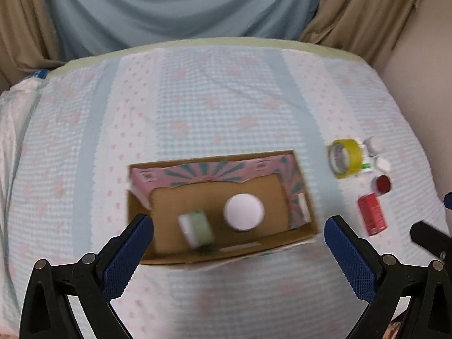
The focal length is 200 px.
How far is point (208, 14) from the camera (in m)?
0.732
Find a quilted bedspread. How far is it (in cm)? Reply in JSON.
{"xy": [227, 115], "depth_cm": 51.7}
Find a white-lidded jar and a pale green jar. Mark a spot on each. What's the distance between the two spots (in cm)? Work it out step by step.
White-lidded jar: at (244, 212), depth: about 35.8 cm
Pale green jar: at (198, 229), depth: about 32.0 cm
Difference in the image plane: about 8.0 cm
Depth difference = 35.8 - 32.0 = 3.8 cm
Distance = sqrt(difference in the image plane^2 + depth difference^2) = sqrt(8.0^2 + 3.8^2) = 8.9 cm
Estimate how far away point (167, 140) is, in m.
0.458
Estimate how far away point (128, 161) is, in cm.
41.8
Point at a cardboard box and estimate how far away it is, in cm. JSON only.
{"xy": [303, 220], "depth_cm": 36.1}
